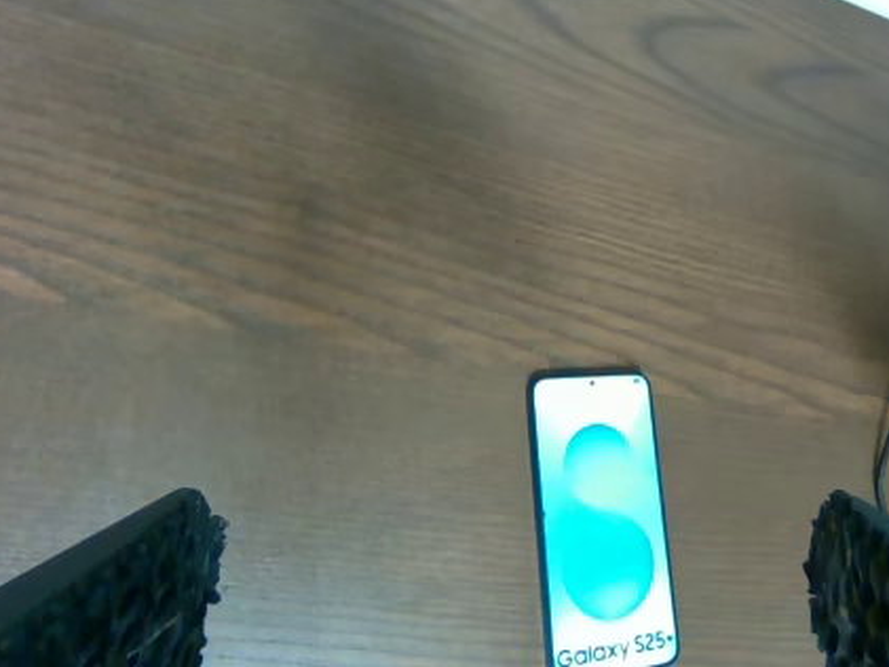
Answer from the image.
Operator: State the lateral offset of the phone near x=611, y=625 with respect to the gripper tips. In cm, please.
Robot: 4.8 cm right
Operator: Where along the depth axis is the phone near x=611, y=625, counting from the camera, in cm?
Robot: 35.9 cm
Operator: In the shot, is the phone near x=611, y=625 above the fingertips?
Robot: no
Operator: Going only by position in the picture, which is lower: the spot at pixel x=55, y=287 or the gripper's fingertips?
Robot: the gripper's fingertips
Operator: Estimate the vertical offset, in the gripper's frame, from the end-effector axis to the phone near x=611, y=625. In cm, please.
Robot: 24.5 cm down
